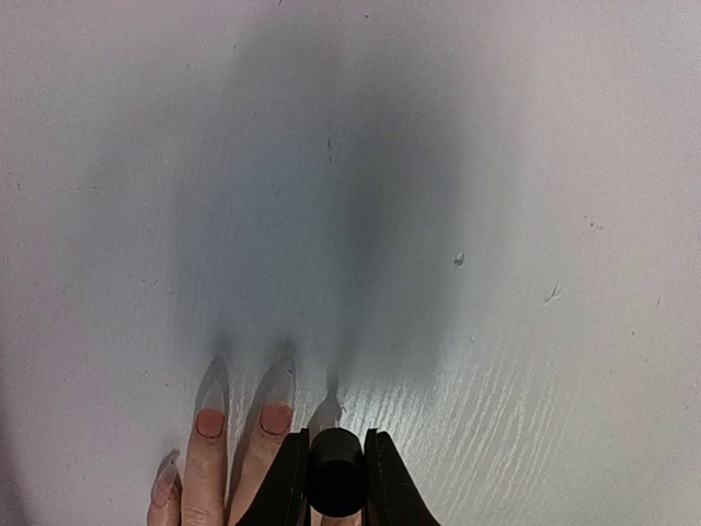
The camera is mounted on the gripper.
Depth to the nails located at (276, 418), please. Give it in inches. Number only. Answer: 4.8
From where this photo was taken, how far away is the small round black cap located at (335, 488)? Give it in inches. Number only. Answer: 2.6
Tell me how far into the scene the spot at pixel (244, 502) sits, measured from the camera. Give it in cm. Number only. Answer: 11.4
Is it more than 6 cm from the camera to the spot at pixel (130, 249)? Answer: Yes
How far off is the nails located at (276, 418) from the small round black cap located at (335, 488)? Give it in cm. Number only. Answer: 6.2
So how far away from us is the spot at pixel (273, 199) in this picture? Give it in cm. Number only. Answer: 13.1
